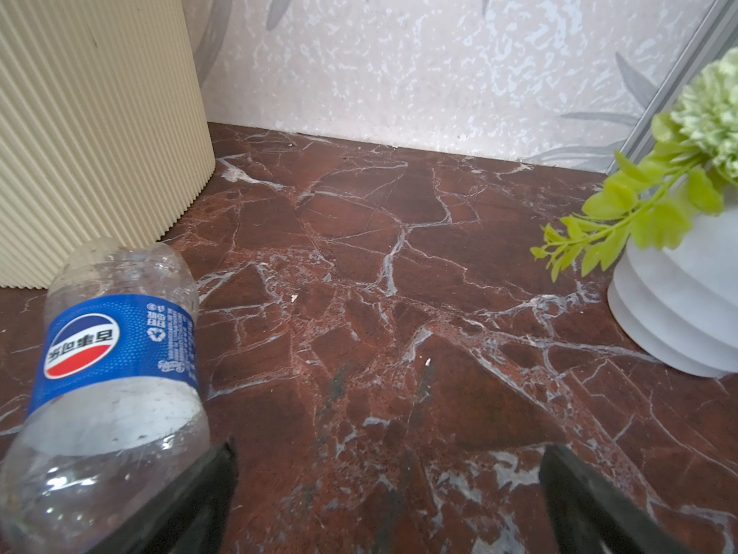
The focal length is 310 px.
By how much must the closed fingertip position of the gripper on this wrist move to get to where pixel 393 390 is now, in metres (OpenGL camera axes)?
(0.011, -0.013, -0.091)

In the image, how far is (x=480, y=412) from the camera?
0.18 m

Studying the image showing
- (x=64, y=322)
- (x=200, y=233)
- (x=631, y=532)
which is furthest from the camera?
(x=200, y=233)

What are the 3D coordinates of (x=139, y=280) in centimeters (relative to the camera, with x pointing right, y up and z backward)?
(-11.0, -0.2, -15.7)

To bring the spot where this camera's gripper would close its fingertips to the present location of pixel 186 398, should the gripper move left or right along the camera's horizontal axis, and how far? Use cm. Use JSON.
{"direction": "left", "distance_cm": 8.0}

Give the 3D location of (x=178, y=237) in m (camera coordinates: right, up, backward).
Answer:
(-0.151, 0.030, -0.257)

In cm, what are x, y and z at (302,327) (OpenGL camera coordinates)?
(-4.4, -3.2, -21.0)

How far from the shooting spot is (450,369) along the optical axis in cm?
19.7

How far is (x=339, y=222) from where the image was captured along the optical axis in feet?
0.93

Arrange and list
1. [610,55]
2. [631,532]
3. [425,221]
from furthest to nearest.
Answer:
[610,55]
[425,221]
[631,532]

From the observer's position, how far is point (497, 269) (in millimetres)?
258

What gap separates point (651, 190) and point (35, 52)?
11.58 inches

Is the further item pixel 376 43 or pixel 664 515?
pixel 376 43

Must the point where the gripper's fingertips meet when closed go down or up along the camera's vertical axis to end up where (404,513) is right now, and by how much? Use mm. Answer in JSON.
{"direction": "down", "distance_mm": 54}

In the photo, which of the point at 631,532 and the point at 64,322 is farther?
the point at 64,322

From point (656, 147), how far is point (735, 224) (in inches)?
2.01

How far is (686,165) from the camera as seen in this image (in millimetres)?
133

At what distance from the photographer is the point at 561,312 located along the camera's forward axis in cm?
23.3

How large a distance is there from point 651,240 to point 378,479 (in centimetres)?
16.5

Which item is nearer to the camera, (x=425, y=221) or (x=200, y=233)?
(x=200, y=233)

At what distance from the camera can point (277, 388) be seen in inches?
7.20

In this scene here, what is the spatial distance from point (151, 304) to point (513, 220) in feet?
0.98

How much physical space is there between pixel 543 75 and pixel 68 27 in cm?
42.3

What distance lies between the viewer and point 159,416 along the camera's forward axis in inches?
4.77

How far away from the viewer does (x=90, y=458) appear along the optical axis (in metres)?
0.11

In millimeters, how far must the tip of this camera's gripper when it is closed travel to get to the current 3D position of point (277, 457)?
89

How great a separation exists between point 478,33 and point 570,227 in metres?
0.31
